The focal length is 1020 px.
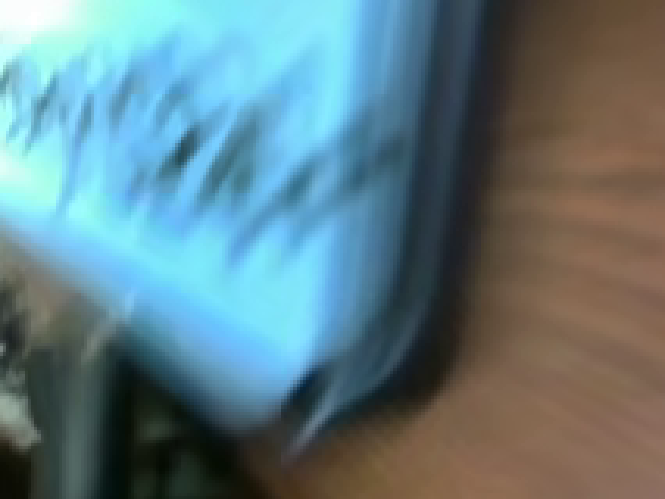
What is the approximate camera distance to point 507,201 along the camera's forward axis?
0.382 meters

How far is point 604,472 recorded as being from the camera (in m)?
0.345

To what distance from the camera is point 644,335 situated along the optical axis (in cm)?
33.9

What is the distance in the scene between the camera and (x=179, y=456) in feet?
1.614

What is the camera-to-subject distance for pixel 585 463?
350mm

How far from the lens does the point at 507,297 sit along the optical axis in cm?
37.9

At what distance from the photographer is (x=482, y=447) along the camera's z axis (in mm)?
382

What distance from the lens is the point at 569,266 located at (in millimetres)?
361

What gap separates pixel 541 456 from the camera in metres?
0.364

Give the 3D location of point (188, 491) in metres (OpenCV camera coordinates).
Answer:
(-0.068, 0.114, 0.477)
